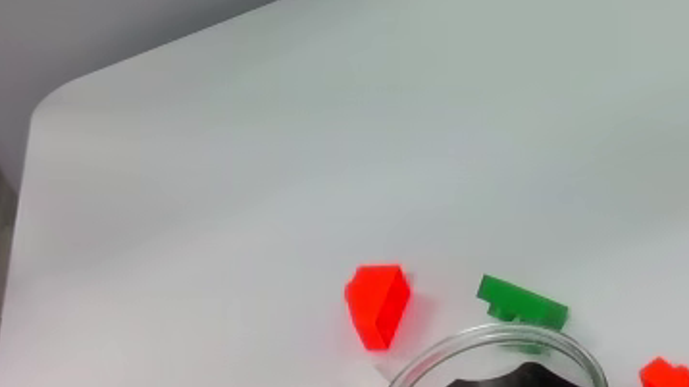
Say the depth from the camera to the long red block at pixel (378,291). 458 millimetres
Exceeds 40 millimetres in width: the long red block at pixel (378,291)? no
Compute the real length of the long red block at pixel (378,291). 33 millimetres
